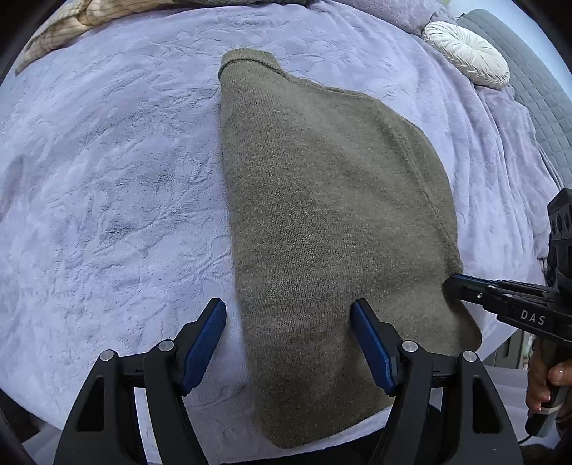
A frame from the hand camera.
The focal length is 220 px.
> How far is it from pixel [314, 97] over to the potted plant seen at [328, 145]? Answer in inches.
Not visible
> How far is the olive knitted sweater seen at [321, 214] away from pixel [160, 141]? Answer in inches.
5.9
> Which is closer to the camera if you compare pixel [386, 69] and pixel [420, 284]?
pixel [420, 284]
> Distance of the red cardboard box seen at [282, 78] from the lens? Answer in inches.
Red cardboard box not visible
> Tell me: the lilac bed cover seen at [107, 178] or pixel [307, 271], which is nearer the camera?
pixel [307, 271]
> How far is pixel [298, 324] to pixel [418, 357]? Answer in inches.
2.3
